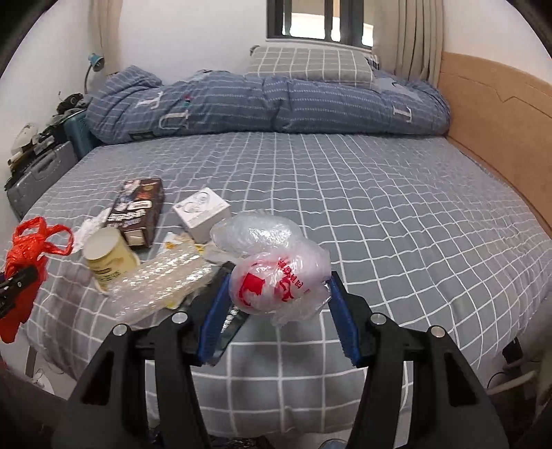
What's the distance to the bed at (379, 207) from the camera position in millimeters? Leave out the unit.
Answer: 386
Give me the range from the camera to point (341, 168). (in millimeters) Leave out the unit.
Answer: 522
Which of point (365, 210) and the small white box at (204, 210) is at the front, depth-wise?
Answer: small white box at (204, 210)
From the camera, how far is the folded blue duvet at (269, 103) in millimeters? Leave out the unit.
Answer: 689
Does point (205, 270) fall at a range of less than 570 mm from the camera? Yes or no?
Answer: yes
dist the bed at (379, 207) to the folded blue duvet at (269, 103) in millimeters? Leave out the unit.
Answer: 561
